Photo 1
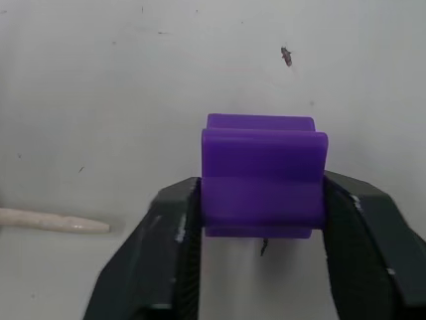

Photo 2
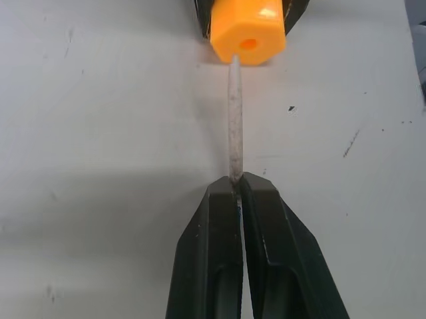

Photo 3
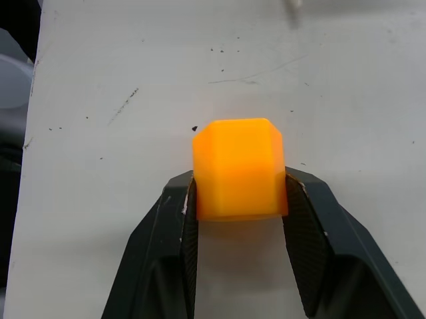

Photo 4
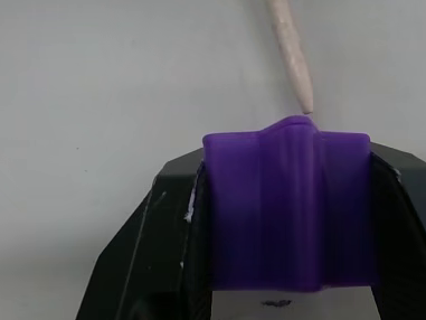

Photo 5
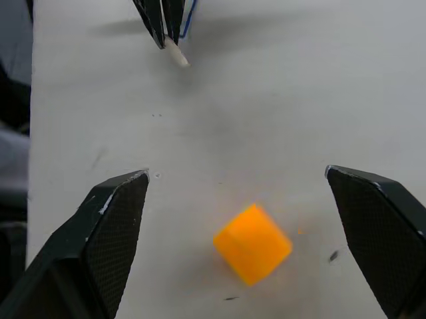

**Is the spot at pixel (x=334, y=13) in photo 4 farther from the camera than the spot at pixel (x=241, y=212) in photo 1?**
yes

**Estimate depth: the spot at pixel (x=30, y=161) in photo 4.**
around 10.3 centimeters

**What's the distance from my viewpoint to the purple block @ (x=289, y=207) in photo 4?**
around 7.7 centimeters

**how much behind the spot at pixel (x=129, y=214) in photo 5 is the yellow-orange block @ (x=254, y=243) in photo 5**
around 3.7 centimeters

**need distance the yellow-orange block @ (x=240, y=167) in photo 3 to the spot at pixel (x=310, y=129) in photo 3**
around 4.5 centimeters

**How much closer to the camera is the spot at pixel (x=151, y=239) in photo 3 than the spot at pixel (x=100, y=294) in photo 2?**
2.6 centimeters

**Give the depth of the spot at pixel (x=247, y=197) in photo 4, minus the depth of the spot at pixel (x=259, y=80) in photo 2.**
-3.6 centimeters

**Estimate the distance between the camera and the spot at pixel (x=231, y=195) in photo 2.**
around 7.6 centimeters

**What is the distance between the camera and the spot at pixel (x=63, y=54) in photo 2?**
around 10.9 centimeters

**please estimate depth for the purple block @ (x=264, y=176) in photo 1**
around 8.9 centimeters

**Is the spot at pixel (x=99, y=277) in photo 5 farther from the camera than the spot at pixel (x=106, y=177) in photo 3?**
no

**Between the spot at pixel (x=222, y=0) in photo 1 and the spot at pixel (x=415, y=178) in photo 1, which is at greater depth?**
the spot at pixel (x=222, y=0) in photo 1

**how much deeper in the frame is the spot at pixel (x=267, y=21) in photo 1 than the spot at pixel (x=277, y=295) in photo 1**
around 3.8 centimeters

